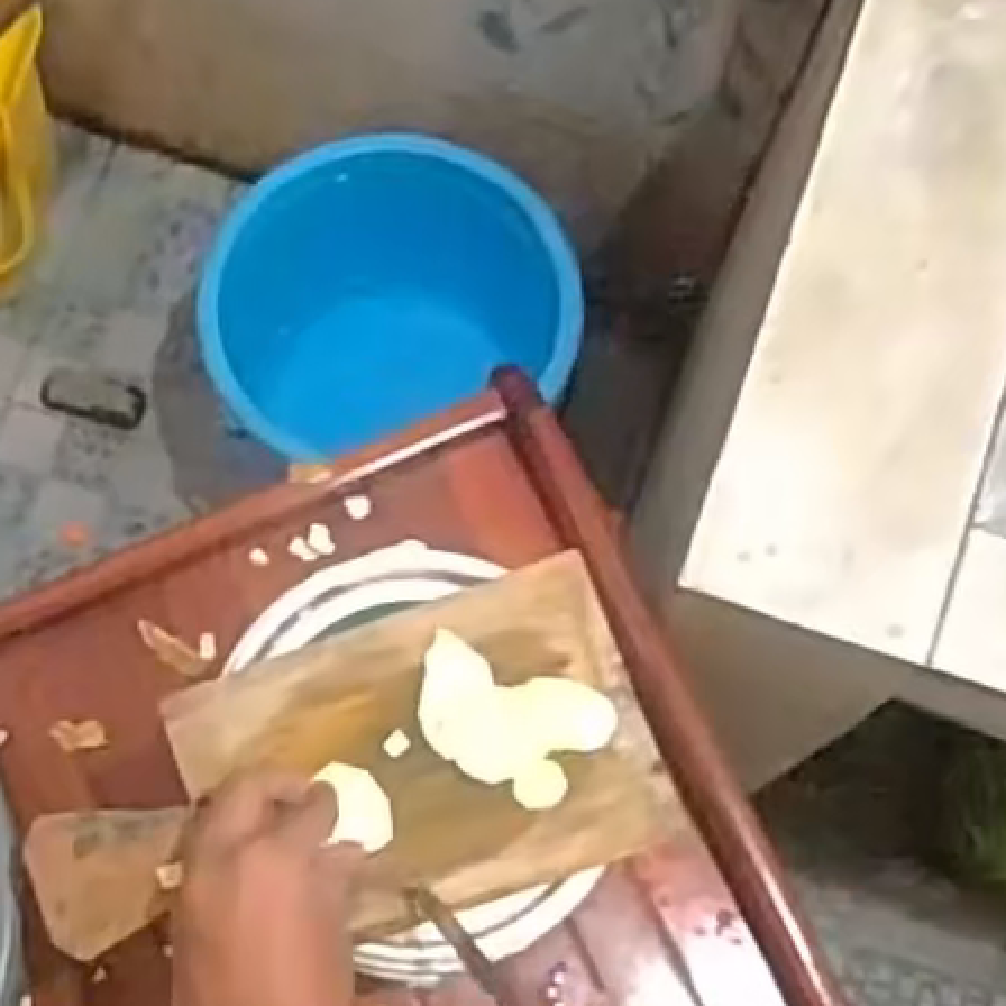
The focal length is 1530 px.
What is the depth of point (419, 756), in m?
0.619
